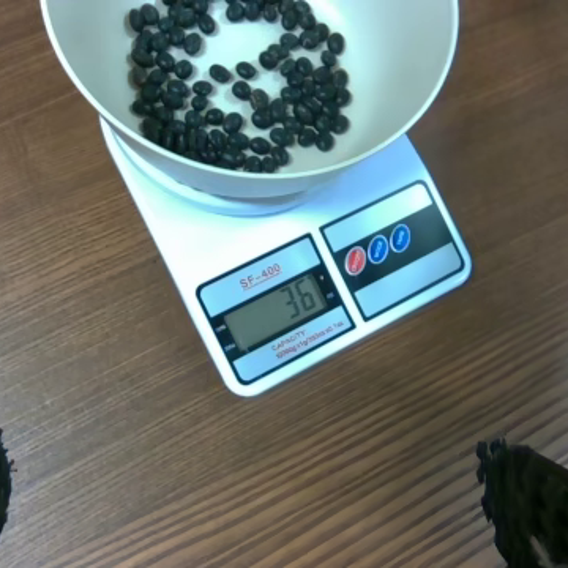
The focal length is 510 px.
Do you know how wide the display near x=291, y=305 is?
0.020 m
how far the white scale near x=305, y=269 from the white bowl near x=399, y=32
0.122 m
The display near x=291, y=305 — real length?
0.051 m
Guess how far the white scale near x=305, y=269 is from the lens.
0.266 m
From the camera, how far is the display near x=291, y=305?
0.264 m
